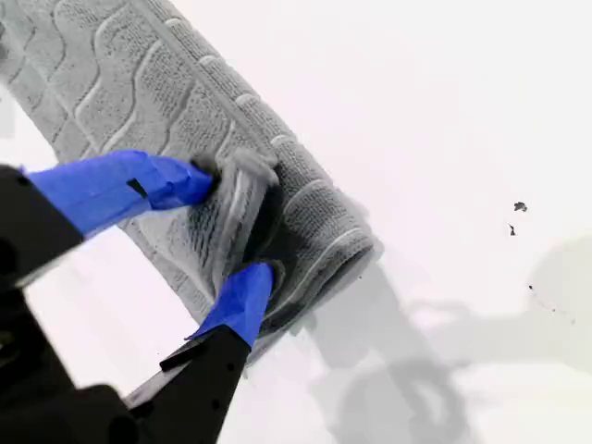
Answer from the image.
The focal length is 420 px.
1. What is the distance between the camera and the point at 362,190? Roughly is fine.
It's roughly 18cm from the lens.
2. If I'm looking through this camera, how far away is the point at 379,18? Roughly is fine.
The point at 379,18 sits about 16cm away.
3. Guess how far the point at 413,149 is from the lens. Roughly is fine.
It's roughly 16cm from the lens.
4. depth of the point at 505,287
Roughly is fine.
Around 16cm.
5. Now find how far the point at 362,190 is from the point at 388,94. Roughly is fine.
Straight line: 4cm.
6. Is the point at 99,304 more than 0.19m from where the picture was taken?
yes
